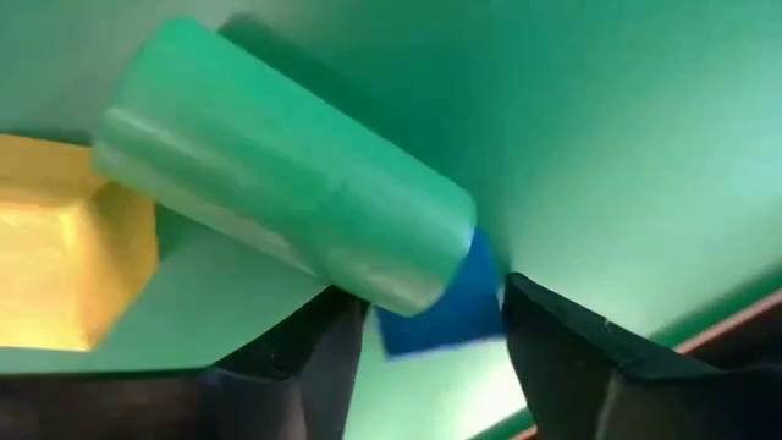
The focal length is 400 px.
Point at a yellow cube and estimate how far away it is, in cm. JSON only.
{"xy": [61, 249], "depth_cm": 6.4}
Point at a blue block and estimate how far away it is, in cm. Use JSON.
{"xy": [442, 311], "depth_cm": 9.6}
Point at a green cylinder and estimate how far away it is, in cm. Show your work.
Position in the image: (281, 183)
Edge pixels: (123, 83), (459, 264)
Span in the image = √((459 − 123)² + (264 − 83)²) = 382 px
Physical span ≈ 6.2 cm
Distance from the camera = focal length × physical span ÷ span in the image = 400 × 6.2 ÷ 382 = 6.5 cm
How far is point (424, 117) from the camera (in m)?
0.089
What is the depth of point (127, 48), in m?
0.076
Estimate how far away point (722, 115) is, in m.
0.096
